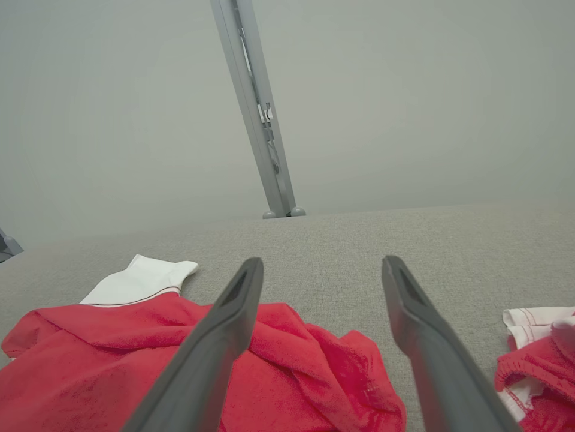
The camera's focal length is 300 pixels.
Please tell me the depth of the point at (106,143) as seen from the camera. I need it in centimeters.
82.2

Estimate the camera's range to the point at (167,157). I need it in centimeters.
80.3

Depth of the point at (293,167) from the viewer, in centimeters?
74.7

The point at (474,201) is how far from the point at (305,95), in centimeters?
46.3

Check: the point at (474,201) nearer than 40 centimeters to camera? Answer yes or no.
No

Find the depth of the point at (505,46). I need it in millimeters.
516

